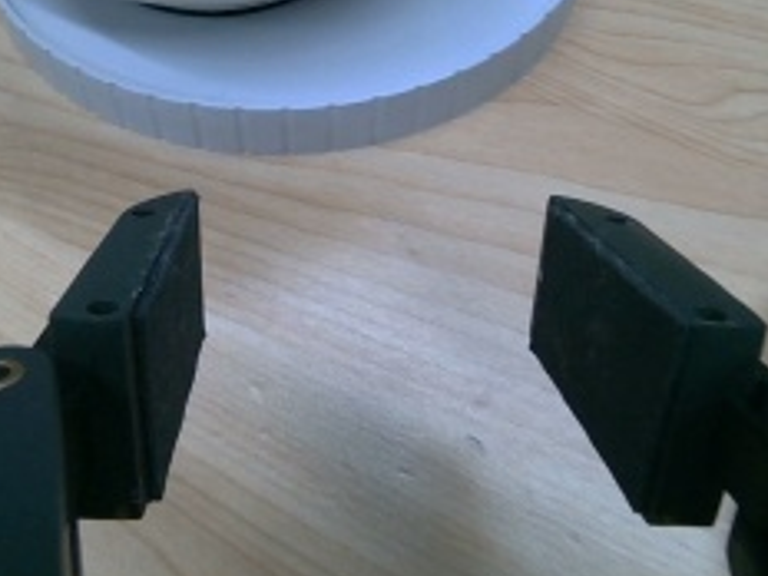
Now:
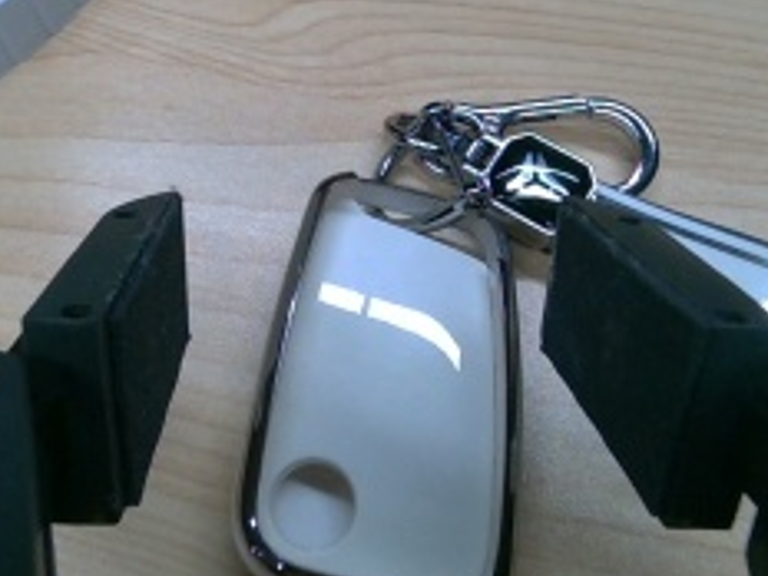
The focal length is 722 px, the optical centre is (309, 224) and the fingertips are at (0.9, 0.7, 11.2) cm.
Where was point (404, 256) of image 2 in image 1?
out of view
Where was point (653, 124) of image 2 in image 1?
out of view
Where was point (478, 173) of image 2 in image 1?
out of view
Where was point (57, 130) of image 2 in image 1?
[529, 167]
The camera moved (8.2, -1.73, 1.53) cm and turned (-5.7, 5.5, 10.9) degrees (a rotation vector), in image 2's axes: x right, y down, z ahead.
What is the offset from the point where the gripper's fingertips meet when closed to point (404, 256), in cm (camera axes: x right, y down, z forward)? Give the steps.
In image 1: out of view, so can't triangulate
Depth ≈ 12.2 cm
Right of the camera = (x - centre x) × depth / focal length = (404 - 309) × 12.2 / 722 = 1.6 cm
Down from the camera = (y - centre y) × depth / focal length = (256 - 224) × 12.2 / 722 = 0.5 cm
From the fingertips = (right, down, depth) - fingertips = (1.6, 0.5, 12.2) - (0.9, 0.7, 11.2) = (0.7, -0.2, 1.0) cm
Would the fingertips close on that exact spot? maybe
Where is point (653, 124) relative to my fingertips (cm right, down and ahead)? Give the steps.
In image 1: out of view, so can't triangulate
Depth ≈ 14.7 cm
Right of the camera = (x - centre x) × depth / focal length = (653 - 309) × 14.7 / 722 = 7.0 cm
Down from the camera = (y - centre y) × depth / focal length = (124 - 224) × 14.7 / 722 = -2.0 cm
From the fingertips = (right, down, depth) - fingertips = (7.0, -2.0, 14.7) - (0.9, 0.7, 11.2) = (6.1, -2.7, 3.5) cm
Would the fingertips close on that exact spot? no
